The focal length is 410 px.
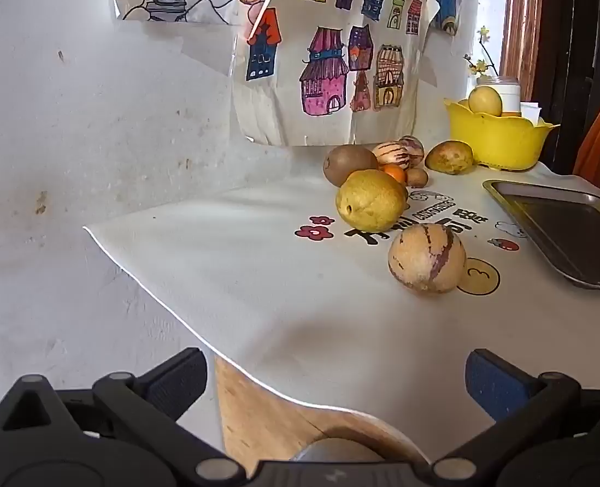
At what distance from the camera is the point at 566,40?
74.7 cm

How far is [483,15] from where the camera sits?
68.2cm

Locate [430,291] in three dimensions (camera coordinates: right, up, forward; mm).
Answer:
(81, -30, 242)

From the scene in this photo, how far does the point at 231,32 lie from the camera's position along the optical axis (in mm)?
366

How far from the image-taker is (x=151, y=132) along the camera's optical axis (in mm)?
350

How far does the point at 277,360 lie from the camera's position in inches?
7.77

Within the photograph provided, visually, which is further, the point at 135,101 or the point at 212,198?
the point at 212,198

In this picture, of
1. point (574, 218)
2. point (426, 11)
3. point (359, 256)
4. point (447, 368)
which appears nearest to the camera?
point (447, 368)

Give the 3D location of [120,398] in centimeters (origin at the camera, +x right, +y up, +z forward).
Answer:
(-4.1, -3.4, 8.0)

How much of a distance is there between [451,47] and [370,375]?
0.697 m

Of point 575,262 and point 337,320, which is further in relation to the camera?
point 575,262

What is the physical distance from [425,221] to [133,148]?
0.289 m

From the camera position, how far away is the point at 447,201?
45.7cm

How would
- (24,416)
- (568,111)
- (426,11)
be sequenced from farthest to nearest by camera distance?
(568,111) → (426,11) → (24,416)

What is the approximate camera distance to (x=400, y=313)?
0.240 metres

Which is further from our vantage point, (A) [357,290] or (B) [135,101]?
(B) [135,101]

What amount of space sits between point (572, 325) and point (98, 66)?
1.371 ft

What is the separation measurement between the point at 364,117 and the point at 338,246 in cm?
28.9

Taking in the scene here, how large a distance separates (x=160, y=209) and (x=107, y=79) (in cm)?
13.0

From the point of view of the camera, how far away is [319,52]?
1.475 feet

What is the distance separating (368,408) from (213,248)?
181mm

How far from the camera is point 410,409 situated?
168mm

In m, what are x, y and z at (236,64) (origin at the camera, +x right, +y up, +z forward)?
(-0.067, 0.183, 0.385)
